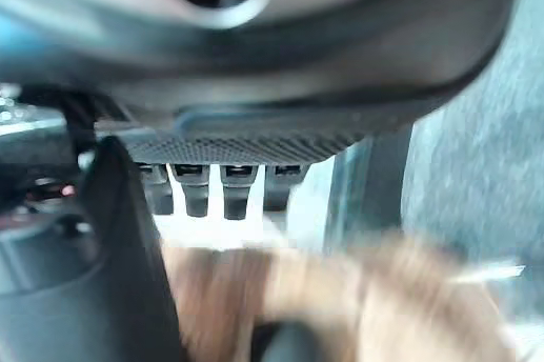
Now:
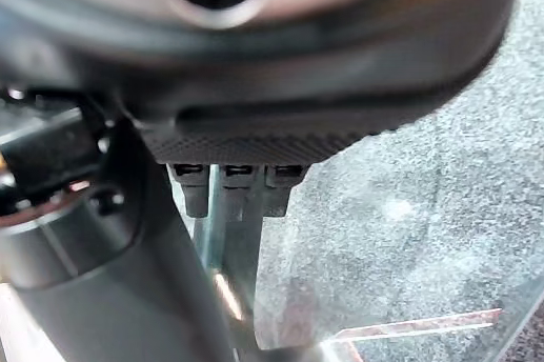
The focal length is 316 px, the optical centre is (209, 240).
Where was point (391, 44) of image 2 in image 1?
on the gripper
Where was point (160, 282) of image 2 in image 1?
on the gripper
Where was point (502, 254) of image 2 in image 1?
out of view
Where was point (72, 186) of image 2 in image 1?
moved
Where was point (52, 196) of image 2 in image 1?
on the gripper
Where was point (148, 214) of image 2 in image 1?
on the gripper
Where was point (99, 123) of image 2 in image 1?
on the gripper
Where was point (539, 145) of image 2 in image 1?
out of view
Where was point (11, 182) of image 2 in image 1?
on the gripper
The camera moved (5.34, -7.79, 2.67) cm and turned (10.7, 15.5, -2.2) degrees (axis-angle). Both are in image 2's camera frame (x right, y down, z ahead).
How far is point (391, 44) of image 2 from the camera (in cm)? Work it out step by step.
Match in image 1: it moves with the camera, so can't triangulate
Depth by eye ≈ 4.5 cm
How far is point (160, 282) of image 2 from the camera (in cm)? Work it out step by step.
Match in image 1: it moves with the camera, so can't triangulate
Depth by eye ≈ 7.8 cm
